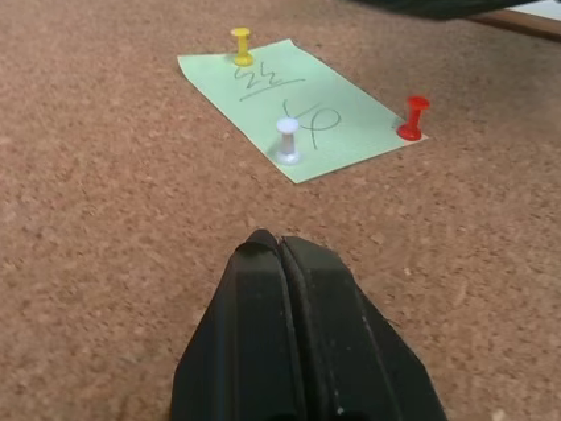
the spot at column 19, row 159 vs the red pushpin @ column 412, row 115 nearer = spot at column 19, row 159
the white pushpin @ column 285, row 139 camera depth (inches) = 5.7
Euclidean the white pushpin @ column 285, row 139–the red pushpin @ column 412, row 115 (inches) = 1.6
the spot at column 506, row 419 camera depth (inches) = 3.8
the spot at column 506, row 419 to the spot at column 428, row 178 straight line (inches) = 2.7
the spot at column 500, row 408 distance from viewpoint (inches) = 3.9
the spot at column 441, row 255 distance to camera (inches) = 5.0
